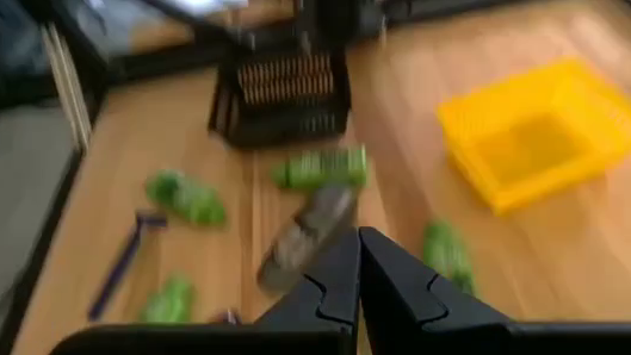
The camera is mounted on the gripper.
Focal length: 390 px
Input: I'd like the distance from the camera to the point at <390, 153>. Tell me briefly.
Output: About 16.3 inches.
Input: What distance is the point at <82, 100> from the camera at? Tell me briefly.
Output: 20.9 inches.
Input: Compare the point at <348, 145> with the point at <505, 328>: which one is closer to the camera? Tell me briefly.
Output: That's the point at <505, 328>.
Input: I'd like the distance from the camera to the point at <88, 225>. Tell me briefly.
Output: It's about 17.0 inches away.
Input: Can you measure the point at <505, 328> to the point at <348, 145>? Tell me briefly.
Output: My estimate is 15.7 inches.
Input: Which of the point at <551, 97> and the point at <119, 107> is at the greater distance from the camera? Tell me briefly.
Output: The point at <119, 107> is further.
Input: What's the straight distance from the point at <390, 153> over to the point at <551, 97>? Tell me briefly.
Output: About 7.2 inches.
